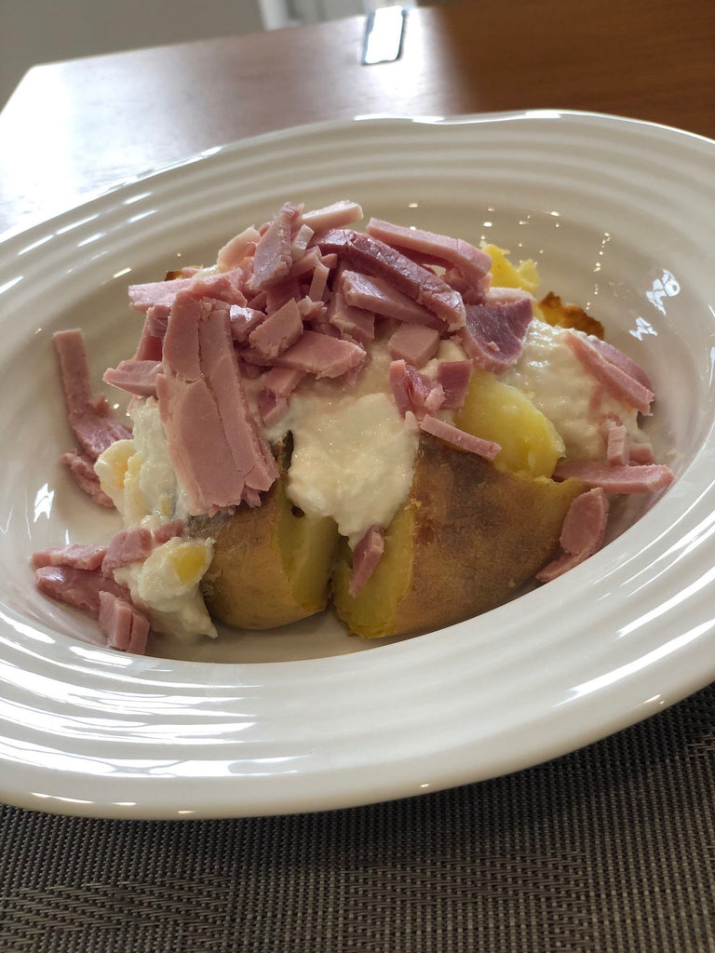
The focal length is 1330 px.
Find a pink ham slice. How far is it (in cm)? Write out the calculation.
Location: (209, 410)
Edges: (184, 292), (230, 506)
Size in pixels = sqrt((230 - 184)^2 + (506 - 292)^2) = 219 px
Real size ≈ 5.5 cm
Distance from the camera = focal length * real size / size in pixels = 1330 * 5.5 / 219 = 33.4 cm
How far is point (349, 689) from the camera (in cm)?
28.7
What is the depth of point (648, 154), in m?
0.416
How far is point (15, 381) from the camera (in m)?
0.415
